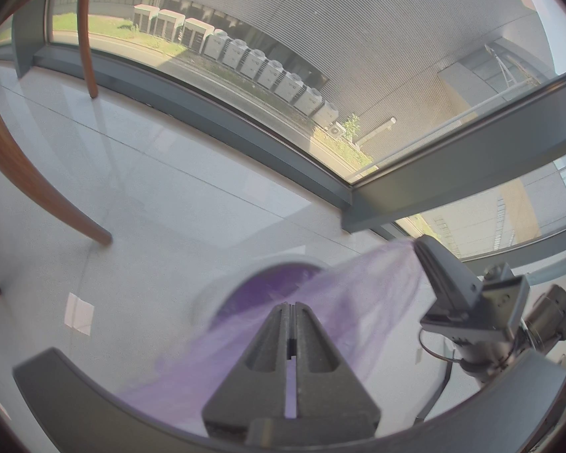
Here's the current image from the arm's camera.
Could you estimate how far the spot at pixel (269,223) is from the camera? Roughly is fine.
Its depth is about 46 cm.

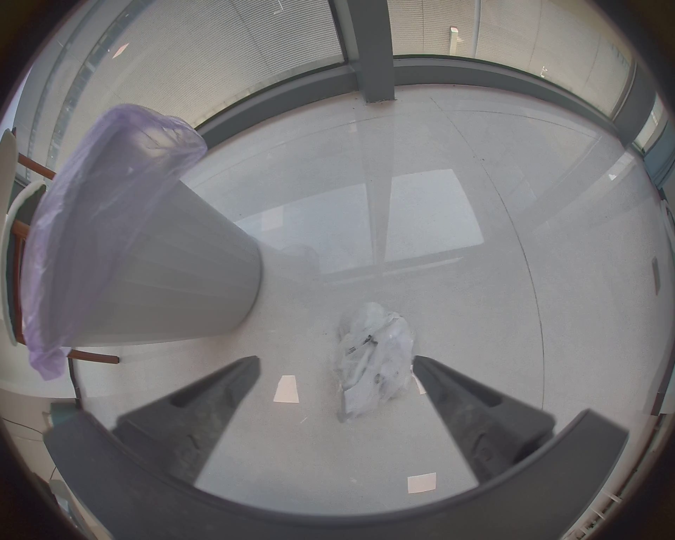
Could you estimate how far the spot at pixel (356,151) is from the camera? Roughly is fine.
Its depth is about 27 cm.

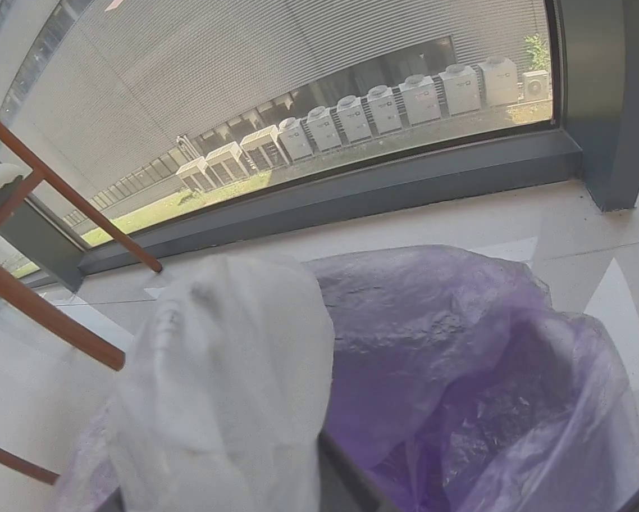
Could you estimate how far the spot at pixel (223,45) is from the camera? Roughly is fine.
Its depth is about 41 cm.

